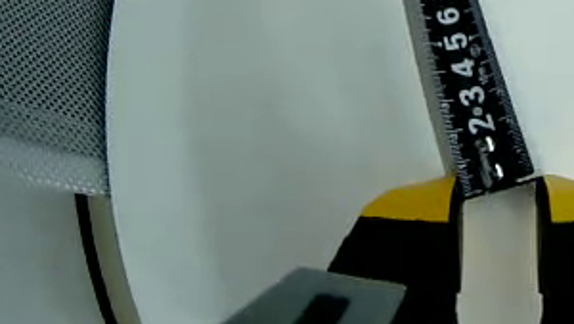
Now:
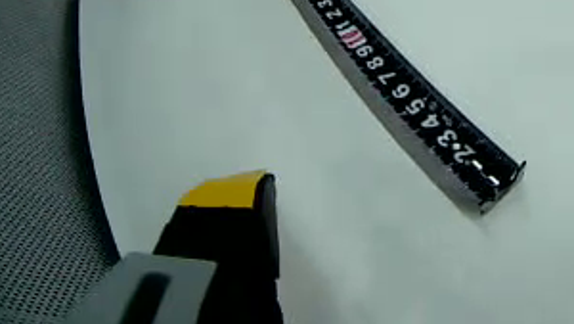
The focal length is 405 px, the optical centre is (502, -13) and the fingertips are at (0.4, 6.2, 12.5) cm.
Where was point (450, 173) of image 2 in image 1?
[453, 140]
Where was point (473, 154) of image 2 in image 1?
[491, 129]
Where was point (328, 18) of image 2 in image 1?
out of view
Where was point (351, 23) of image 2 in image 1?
out of view
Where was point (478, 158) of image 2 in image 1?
[494, 137]
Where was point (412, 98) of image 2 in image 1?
[456, 30]
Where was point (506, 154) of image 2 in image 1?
[526, 149]
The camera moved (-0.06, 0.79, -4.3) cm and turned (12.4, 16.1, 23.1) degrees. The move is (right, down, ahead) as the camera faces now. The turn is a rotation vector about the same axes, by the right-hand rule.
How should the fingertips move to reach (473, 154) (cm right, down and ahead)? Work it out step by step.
Same point in image 1: (491, 129)
Lens distortion: small
With the camera's turn undone = (491, 129) rotated by (-12.4, -16.1, -23.1) degrees = (454, 257)
Parallax in y = 257 - 154 = 103 px
Pixels from centre = 257 - (-13) = 270 px
Depth = (focal length · move down - pixels from centre · move ahead) / parallax = (405 · 0.79 - 270 · (-4.3)) / 103 = (319.95 - (-1161)) / 103 = 1480.95 / 103 = 14.4 cm
Right of the camera ≈ -1.1 cm
Down from the camera ≈ 6.3 cm
Offset = (right, down, depth) - fingertips = (-1.1, 6.3, 14.4) - (0.4, 6.2, 12.5) = (-1.5, 0.1, 1.9) cm
If I closed now, would that point be between the fingertips? no
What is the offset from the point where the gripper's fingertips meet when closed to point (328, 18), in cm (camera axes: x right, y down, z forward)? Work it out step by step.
Same point in image 1: out of view, so can't triangulate
Depth by eye ≈ 19.6 cm
Right of the camera ≈ -9.0 cm
Down from the camera ≈ 1.6 cm
Offset = (right, down, depth) - fingertips = (-9.0, 1.6, 19.6) - (0.4, 6.2, 12.5) = (-9.4, -4.6, 7.1) cm
If I closed now, would that point be between the fingertips? no
